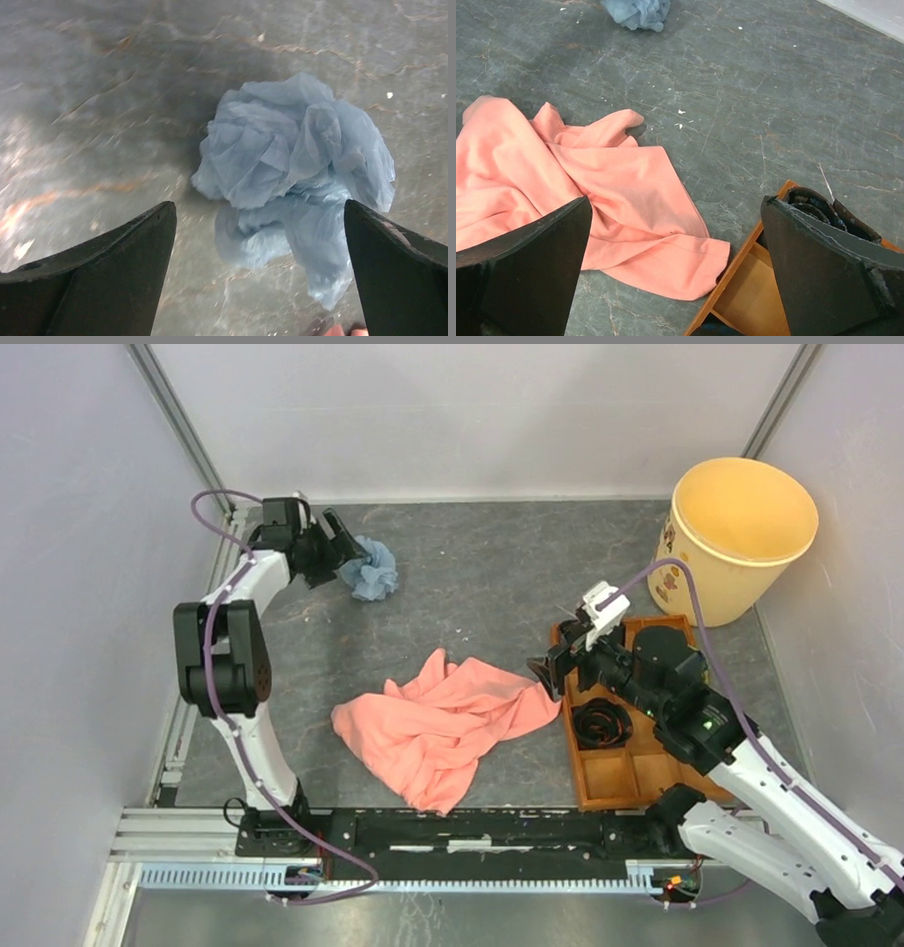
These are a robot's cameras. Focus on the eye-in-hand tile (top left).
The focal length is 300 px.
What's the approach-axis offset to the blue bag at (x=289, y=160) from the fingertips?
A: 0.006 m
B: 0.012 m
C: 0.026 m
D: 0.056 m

C

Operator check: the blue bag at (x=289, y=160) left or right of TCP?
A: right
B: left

A

